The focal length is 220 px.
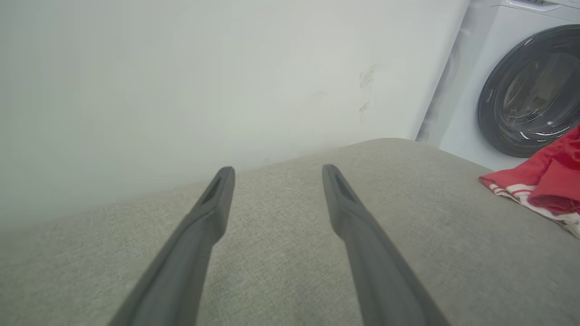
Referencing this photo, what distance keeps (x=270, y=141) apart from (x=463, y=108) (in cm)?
78.2

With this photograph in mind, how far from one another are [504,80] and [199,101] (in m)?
0.951

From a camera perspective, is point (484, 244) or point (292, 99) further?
point (292, 99)

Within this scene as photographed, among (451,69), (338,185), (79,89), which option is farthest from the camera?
(451,69)

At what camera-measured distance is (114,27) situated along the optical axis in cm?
28.1

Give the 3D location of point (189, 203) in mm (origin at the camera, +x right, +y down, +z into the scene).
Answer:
(-105, 51, 236)

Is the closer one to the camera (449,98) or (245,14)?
(245,14)

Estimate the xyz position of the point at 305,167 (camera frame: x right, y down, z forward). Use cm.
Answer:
(2.5, 1.8, 33.0)

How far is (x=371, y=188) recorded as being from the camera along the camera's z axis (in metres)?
0.281

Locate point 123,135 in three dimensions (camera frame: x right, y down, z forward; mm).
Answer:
(-252, -30, 334)

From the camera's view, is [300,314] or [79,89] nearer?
[300,314]

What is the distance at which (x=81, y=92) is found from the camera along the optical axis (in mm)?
285

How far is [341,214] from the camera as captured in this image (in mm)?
79

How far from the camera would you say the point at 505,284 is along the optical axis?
0.168m

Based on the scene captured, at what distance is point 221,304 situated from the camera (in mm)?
137

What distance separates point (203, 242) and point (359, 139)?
0.727m

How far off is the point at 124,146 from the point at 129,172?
0.153 ft

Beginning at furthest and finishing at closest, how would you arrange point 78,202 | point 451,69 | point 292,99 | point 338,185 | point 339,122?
point 451,69, point 339,122, point 292,99, point 78,202, point 338,185

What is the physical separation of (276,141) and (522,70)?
0.856 metres

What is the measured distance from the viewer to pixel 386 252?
0.064 metres

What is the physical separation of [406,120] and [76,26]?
954 millimetres

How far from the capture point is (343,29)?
0.519 meters

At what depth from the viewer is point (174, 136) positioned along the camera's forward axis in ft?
1.253
